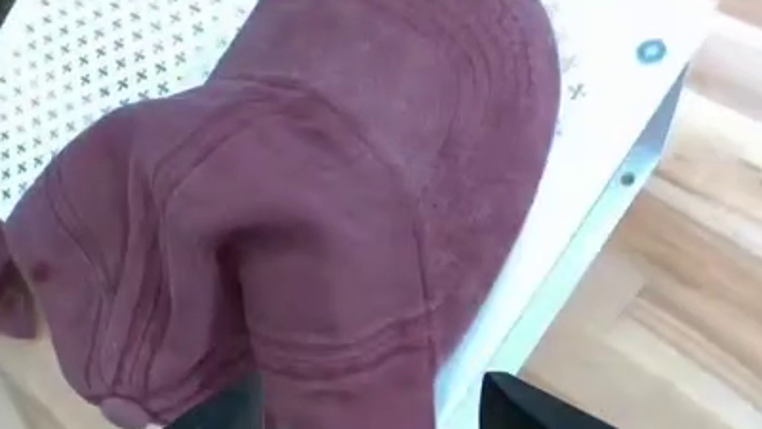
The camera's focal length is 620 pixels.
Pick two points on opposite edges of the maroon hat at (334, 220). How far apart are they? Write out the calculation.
Actual size ≈ 15.1 cm
Endpoints: (76, 140), (498, 272)
Size in pixels = sqrt((498 - 76)^2 + (272 - 140)^2) = 442 px
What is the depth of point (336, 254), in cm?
17.8
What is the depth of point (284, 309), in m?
0.180
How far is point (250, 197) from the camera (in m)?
0.184
